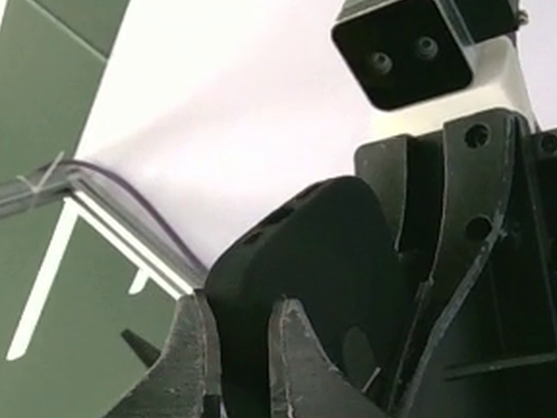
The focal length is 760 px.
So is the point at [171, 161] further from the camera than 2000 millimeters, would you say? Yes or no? No.
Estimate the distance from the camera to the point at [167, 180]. Approx. 869 millimeters.
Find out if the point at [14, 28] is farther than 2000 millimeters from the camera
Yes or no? No.
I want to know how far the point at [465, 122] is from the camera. Approx. 247 millimeters.
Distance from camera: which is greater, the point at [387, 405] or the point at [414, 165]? The point at [414, 165].
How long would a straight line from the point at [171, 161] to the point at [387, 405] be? Approx. 692 millimeters.
